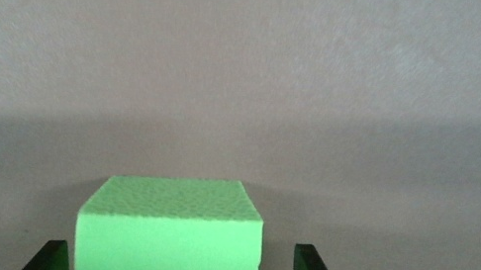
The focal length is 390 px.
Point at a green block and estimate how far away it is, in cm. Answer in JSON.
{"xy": [168, 247], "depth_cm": 11.5}
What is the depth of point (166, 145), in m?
0.18
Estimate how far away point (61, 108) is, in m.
0.17
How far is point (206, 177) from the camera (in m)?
0.18
